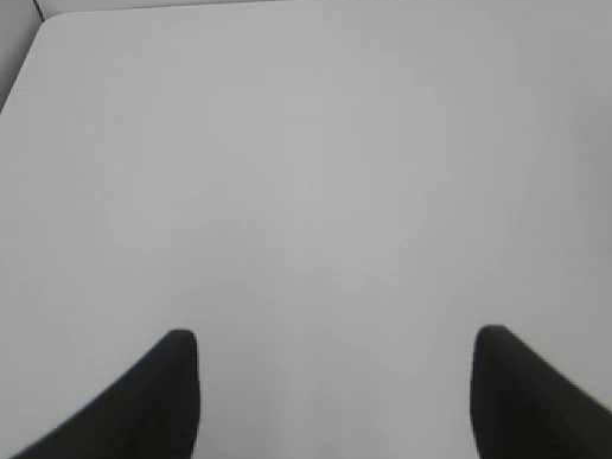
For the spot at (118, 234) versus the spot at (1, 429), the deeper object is the spot at (118, 234).
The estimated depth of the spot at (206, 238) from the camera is 45 centimeters.
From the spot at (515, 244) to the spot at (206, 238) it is 23 centimeters.
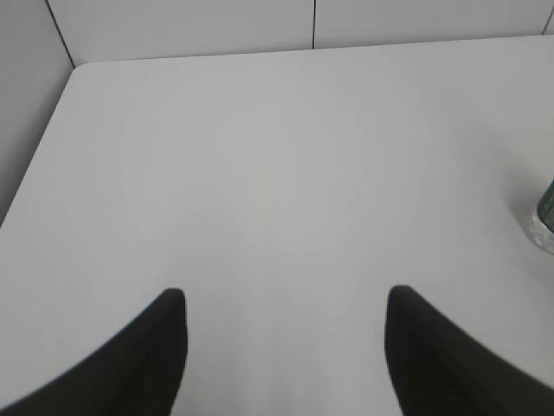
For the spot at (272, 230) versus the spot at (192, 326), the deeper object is the spot at (272, 230).
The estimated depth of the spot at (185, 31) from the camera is 67 centimeters.
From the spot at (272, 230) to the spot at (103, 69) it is 42 centimeters.
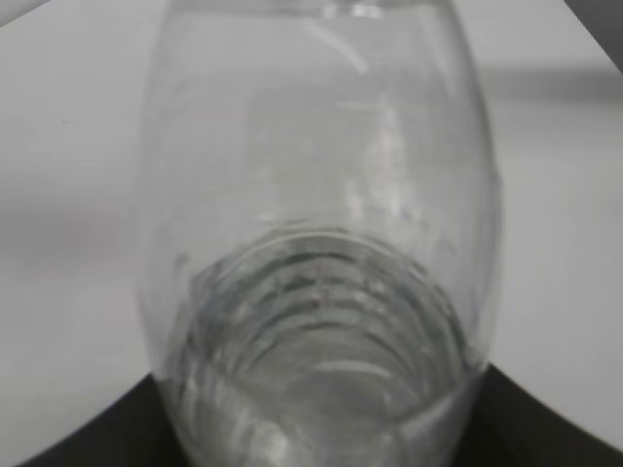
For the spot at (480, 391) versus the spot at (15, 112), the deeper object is the spot at (15, 112).
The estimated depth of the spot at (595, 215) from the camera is 23 centimeters.
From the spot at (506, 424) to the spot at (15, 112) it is 35 centimeters.
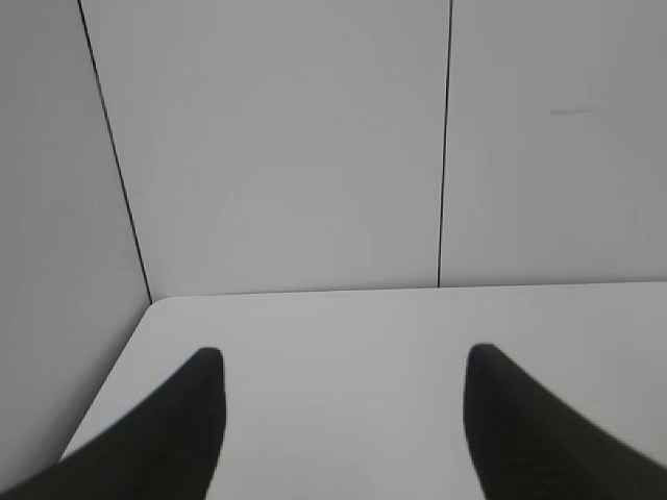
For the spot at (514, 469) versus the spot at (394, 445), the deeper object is the spot at (394, 445).
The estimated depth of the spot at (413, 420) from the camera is 48 centimeters.
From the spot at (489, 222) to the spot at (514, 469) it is 58 centimeters.
